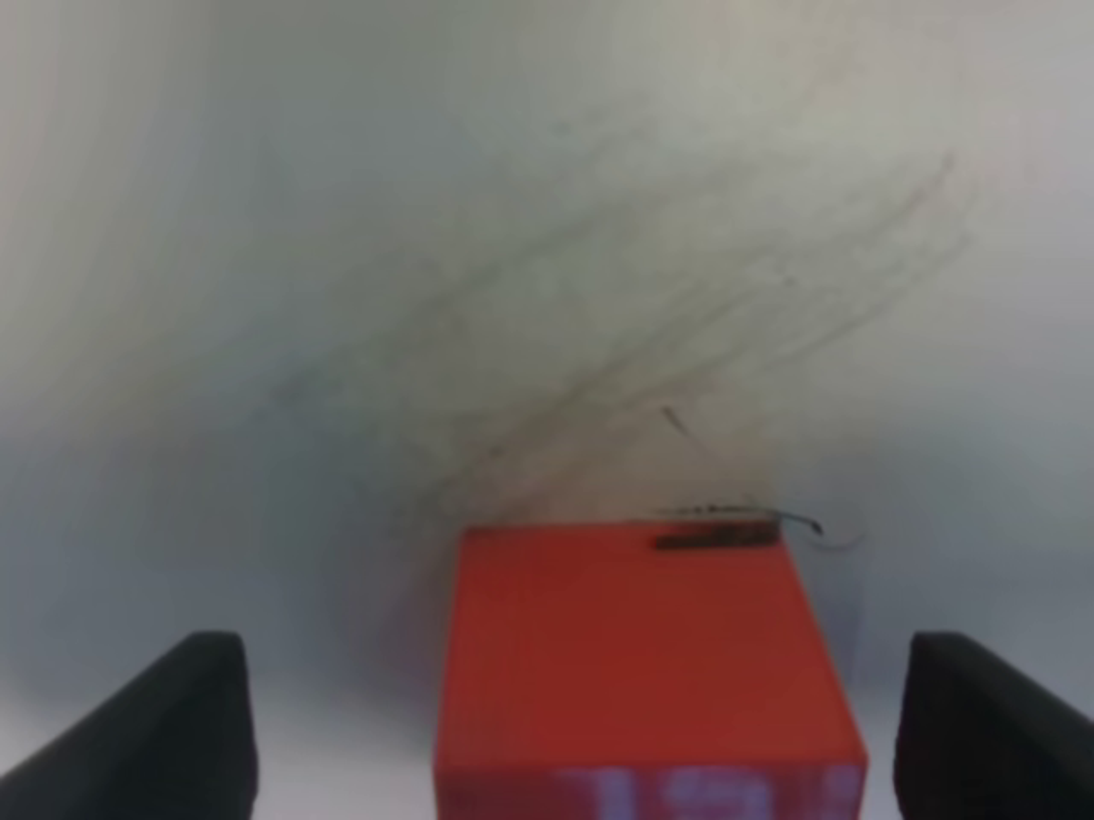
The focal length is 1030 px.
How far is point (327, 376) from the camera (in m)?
0.121
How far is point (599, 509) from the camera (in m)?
0.131
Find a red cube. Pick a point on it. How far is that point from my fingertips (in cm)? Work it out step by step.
Where the fingertips would meet: pixel (584, 669), depth: about 12.4 cm
Red cube: pixel (640, 675), depth: about 10.7 cm
Forward = object depth - fingertip depth = 10.7 - 12.4 = -1.7 cm
Right of the fingertips: about 0.5 cm
Down from the fingertips: about -0.3 cm
Total distance = sqrt(forward^2 + right^2 + down^2) = sqrt((-1.7)^2 + 0.5^2 + (-0.3)^2) = 1.8 cm
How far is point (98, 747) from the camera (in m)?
0.093
